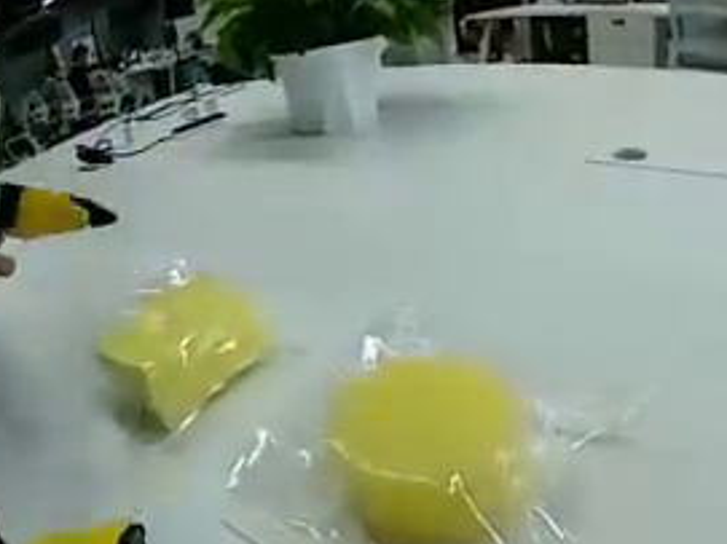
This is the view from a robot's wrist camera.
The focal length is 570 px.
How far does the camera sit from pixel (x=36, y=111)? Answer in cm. 491 cm
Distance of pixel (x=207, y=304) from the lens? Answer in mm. 328 mm
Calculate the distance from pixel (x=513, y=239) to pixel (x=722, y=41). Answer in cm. 302 cm
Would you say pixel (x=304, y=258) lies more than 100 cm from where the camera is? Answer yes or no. No
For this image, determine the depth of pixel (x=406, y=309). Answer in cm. 36 cm
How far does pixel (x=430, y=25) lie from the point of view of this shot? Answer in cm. 79 cm
